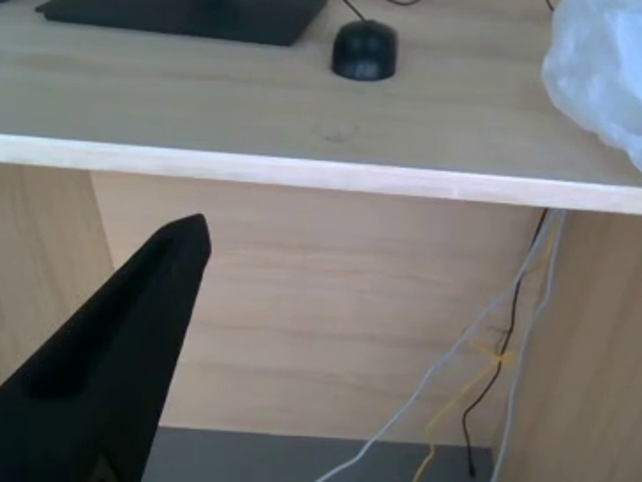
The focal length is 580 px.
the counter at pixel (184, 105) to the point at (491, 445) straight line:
0.98 m
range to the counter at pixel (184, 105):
0.41 m
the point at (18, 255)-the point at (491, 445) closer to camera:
the point at (18, 255)
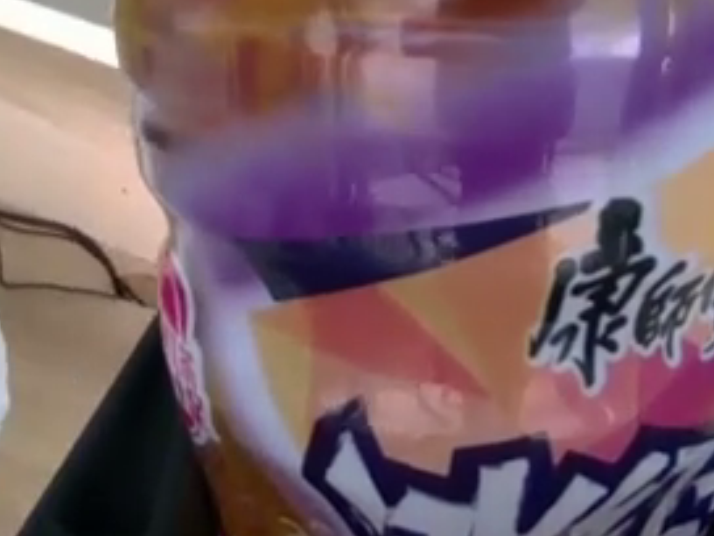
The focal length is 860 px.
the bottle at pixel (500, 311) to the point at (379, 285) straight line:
0.01 m
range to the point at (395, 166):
0.06 m
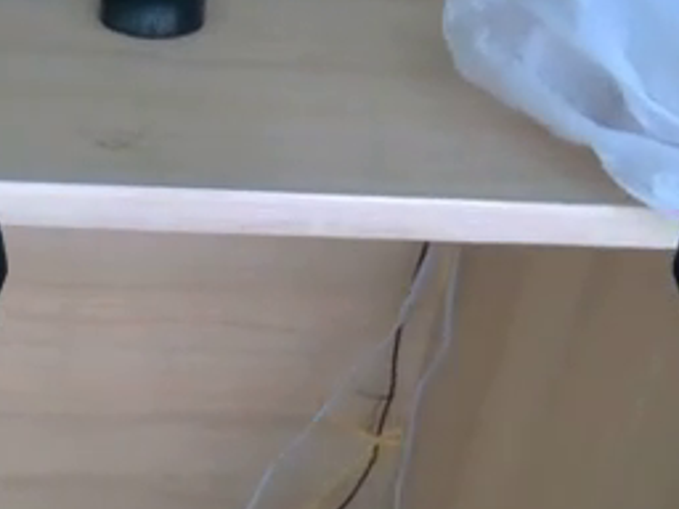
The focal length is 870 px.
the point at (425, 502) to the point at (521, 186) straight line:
0.68 m
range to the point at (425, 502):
0.95 m
